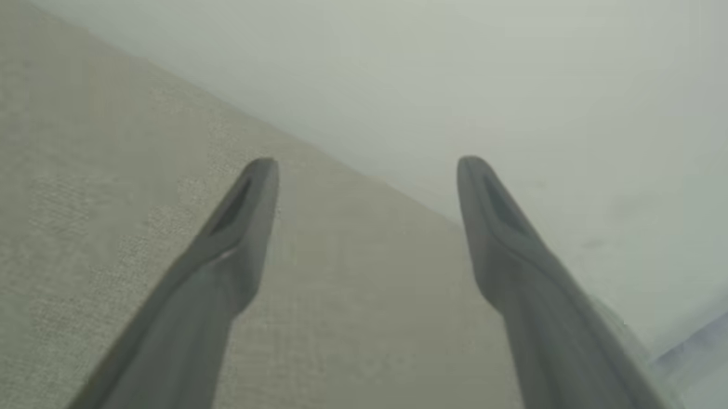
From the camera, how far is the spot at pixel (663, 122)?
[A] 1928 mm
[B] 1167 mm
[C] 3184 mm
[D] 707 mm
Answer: D
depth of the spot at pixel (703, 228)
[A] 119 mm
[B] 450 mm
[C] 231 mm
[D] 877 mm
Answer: D
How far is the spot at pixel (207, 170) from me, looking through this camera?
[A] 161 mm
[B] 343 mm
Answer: B
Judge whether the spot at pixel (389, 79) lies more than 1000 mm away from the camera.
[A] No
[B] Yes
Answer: A
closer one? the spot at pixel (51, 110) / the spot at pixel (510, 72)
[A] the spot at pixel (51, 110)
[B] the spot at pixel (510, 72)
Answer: A
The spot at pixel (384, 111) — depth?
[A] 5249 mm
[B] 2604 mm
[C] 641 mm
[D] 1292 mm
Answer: C
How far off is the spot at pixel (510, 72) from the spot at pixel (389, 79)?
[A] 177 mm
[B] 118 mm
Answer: A
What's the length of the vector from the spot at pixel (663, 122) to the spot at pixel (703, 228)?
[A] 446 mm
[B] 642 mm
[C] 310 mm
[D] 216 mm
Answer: C
